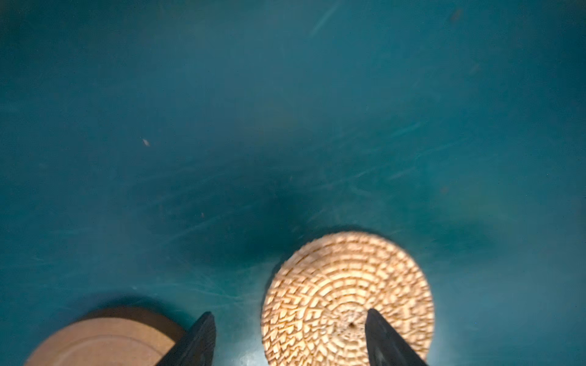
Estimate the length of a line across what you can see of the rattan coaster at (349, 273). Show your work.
Actual size ≈ 10.1 cm
Edge pixels: (265, 299), (432, 299)
Size in the image = 432 − 265 = 167 px
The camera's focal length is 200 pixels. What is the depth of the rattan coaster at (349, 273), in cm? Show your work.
Depth = focal length × actual size / size in the image = 200 × 10.1 / 167 = 12.1 cm
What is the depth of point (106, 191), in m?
0.119
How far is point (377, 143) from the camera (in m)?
0.121
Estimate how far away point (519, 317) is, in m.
0.130
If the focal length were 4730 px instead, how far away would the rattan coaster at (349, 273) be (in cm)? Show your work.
Depth = focal length × actual size / size in the image = 4730 × 10.1 / 167 = 286.1 cm
